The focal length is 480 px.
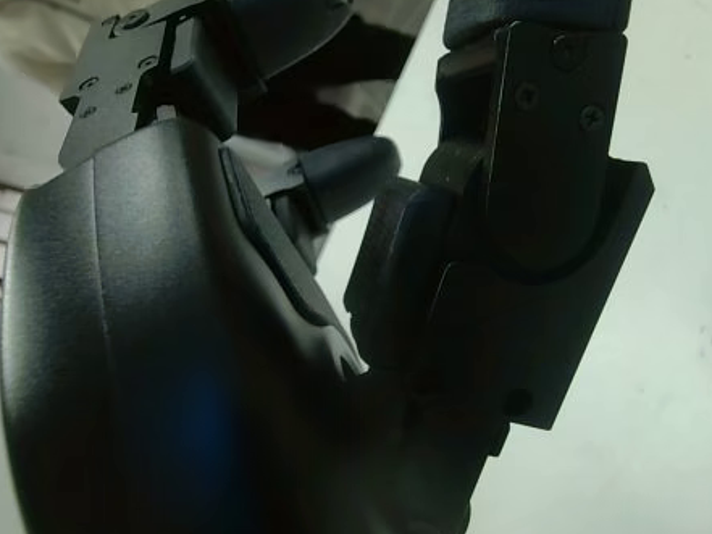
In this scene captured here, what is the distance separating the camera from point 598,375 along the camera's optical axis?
0.668ft

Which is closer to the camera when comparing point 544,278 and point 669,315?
point 544,278

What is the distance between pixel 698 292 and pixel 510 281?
143 mm

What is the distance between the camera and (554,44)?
67 millimetres

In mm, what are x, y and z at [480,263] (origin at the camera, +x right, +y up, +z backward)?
(20, 1, -75)

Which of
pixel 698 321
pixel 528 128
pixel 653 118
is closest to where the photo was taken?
pixel 528 128

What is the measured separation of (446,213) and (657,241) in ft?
0.53

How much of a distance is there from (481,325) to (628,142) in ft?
0.63

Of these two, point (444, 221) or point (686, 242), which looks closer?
point (444, 221)

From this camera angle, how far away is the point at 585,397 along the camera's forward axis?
20.7cm

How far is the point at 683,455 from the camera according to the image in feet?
0.55

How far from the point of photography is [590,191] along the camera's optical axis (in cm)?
7.1

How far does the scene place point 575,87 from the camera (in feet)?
0.22

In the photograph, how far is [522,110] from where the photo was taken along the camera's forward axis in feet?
0.23

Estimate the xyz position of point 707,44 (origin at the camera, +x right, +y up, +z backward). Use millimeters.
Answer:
(150, 95, -194)

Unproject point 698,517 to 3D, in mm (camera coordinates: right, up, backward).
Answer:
(114, -83, -157)

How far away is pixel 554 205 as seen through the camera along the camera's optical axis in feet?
0.23

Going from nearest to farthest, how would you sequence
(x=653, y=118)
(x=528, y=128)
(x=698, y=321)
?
(x=528, y=128), (x=698, y=321), (x=653, y=118)

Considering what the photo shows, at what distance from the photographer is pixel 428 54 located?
42.2cm

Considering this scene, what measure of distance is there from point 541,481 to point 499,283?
7.13 inches

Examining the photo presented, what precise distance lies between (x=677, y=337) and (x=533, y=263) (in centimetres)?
14.2

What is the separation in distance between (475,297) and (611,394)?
157 mm
